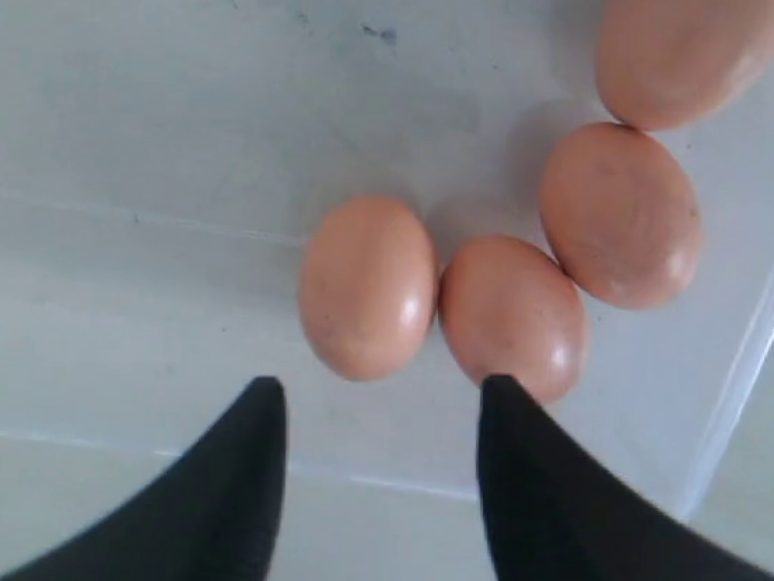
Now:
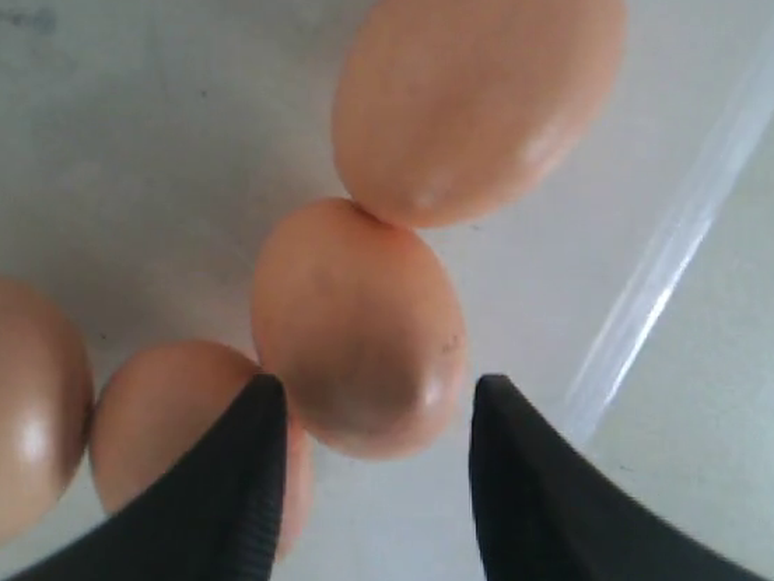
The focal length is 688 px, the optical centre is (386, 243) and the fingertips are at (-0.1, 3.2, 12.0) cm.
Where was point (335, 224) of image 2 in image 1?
[604, 132]
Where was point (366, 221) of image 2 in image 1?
[623, 129]
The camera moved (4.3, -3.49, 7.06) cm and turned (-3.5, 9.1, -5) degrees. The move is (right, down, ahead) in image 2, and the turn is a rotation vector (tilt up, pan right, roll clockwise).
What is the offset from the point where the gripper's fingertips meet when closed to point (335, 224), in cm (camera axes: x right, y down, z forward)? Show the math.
Match in image 1: (604, 132)
Lens distortion: small
With the camera's turn undone = (604, 132) rotated by (3.5, -9.1, 5) degrees = (501, 108)
Disparity in x = 501 − 335 = 166 px
Pixels from centre = 501 − 386 = 115 px
Depth = (focal length × move right − pixels from centre × move ahead) ÷ disparity = (688 × 4.3 − 115 × 7.06) ÷ 166 = (2958.4 − 811.9) ÷ 166 = 2146.5 ÷ 166 = 12.9 cm
Right of the camera = (x − centre x) × depth ÷ focal length = (335 − 386) × 12.9 ÷ 688 = -1.0 cm
Down from the camera = (y − centre y) × depth ÷ focal length = (224 − 243) × 12.9 ÷ 688 = -0.4 cm
From the fingertips = (right, down, depth) − fingertips = (-1.0, -0.4, 12.9) − (-0.1, 3.2, 12.0) = (-0.9, -3.6, 0.9) cm
Would the fingertips close on that exact spot? no
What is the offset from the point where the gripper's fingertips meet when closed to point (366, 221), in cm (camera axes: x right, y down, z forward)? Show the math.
Match in image 1: (623, 129)
Lens distortion: small
With the camera's turn undone = (623, 129) rotated by (3.5, -9.1, 5) degrees = (519, 107)
Disparity in x = 519 − 366 = 153 px
Pixels from centre = 519 − 386 = 133 px
Depth = (focal length × move right − pixels from centre × move ahead) ÷ disparity = (688 × 4.3 − 133 × 7.06) ÷ 153 = (2958.4 − 938.98) ÷ 153 = 2019.42 ÷ 153 = 13.2 cm
Right of the camera = (x − centre x) × depth ÷ focal length = (366 − 386) × 13.2 ÷ 688 = -0.4 cm
Down from the camera = (y − centre y) × depth ÷ focal length = (221 − 243) × 13.2 ÷ 688 = -0.4 cm
From the fingertips = (right, down, depth) − fingertips = (-0.4, -0.4, 13.2) − (-0.1, 3.2, 12.0) = (-0.3, -3.6, 1.2) cm
Would the fingertips close on that exact spot? no
